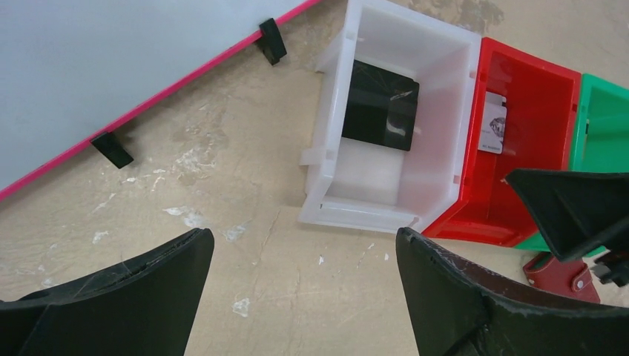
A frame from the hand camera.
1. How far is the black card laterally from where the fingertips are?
6.7 centimetres right.
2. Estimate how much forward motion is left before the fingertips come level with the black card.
18.5 centimetres.
